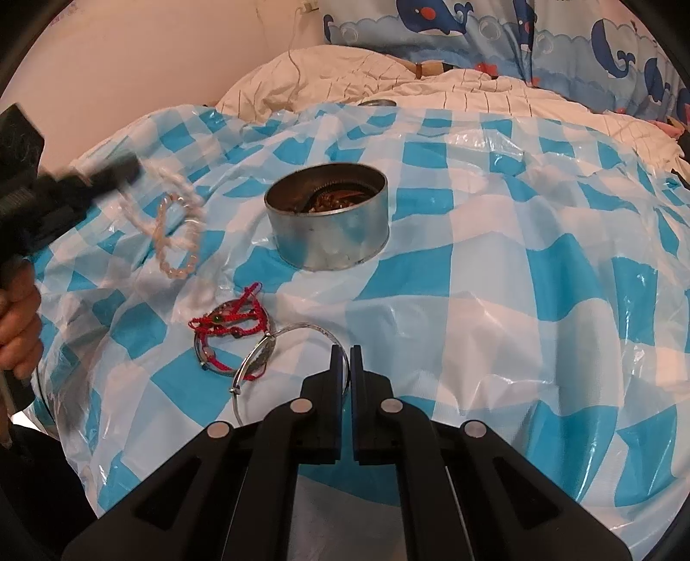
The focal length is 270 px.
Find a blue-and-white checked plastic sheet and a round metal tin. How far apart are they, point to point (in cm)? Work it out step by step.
Blue-and-white checked plastic sheet: at (496, 301), depth: about 12.7 cm
Round metal tin: at (329, 216), depth: about 16.4 cm
Difference in the image plane: about 10.6 cm
Depth difference = 16.4 - 12.7 = 3.7 cm
Distance = sqrt(difference in the image plane^2 + depth difference^2) = sqrt(10.6^2 + 3.7^2) = 11.2 cm
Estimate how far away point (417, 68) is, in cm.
64.4
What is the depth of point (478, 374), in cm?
11.6
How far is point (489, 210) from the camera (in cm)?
17.1
